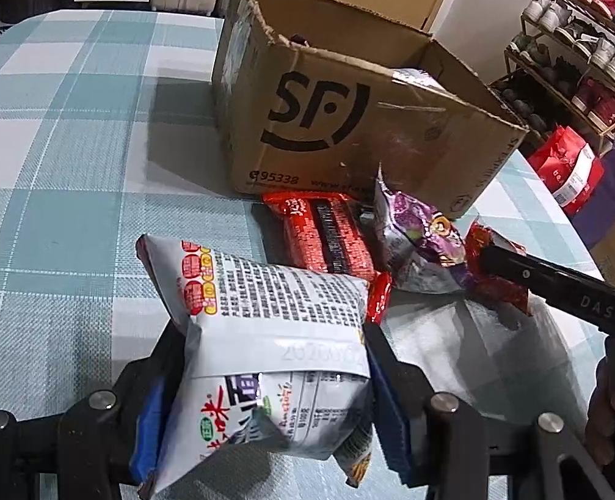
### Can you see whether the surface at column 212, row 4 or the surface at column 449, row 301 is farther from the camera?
the surface at column 212, row 4

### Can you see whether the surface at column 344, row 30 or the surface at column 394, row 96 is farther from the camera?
the surface at column 344, row 30

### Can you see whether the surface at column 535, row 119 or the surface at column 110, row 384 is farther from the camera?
the surface at column 535, row 119

